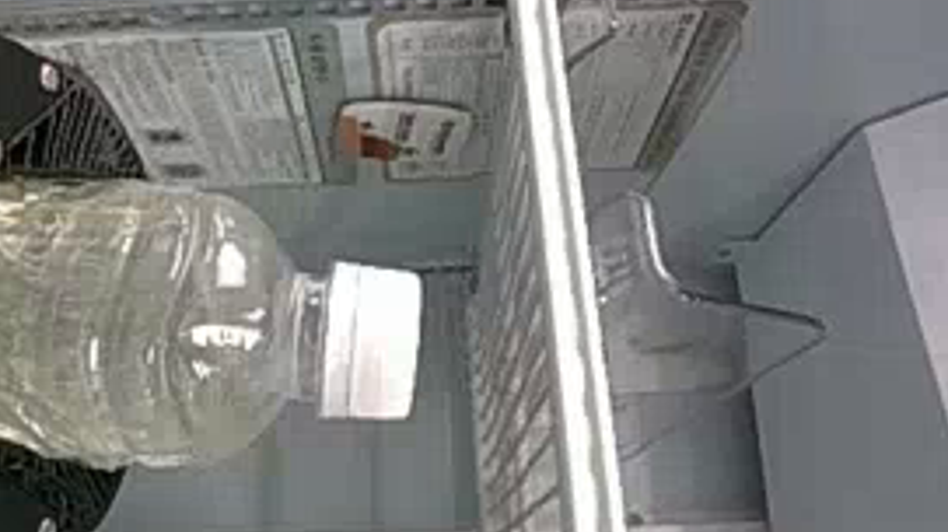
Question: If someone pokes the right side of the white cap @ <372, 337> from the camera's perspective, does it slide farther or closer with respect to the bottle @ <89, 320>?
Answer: Closer.

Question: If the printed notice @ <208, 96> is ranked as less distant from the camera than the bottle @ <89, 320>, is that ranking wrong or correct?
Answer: Wrong.

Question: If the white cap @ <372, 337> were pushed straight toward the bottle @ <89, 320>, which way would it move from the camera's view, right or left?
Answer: Left.

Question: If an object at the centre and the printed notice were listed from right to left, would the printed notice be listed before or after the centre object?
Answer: After.

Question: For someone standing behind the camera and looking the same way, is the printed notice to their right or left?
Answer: Left.

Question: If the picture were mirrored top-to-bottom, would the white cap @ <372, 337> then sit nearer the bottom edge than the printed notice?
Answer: No.

